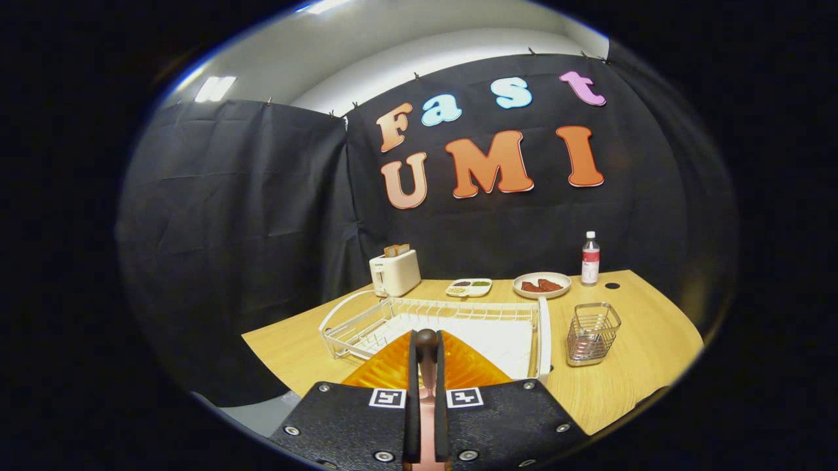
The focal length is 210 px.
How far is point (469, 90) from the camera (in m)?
0.838
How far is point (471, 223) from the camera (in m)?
0.925
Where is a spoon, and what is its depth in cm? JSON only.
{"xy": [426, 341], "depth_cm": 11.8}
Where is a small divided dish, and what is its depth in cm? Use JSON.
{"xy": [469, 288], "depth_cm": 72.0}
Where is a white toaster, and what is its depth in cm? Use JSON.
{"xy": [394, 271], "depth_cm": 71.8}
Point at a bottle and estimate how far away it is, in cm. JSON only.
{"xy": [590, 259], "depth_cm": 52.0}
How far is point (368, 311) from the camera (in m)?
0.463
